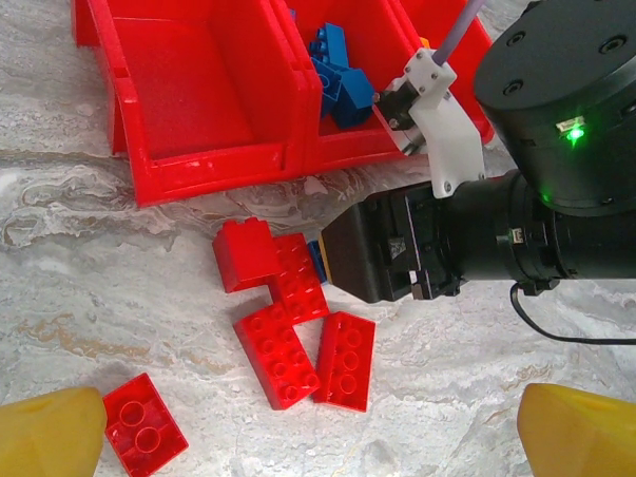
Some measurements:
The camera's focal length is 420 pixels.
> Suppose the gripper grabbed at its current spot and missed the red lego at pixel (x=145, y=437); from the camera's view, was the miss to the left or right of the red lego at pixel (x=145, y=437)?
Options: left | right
right
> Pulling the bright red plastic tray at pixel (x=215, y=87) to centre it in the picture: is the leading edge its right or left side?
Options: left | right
right
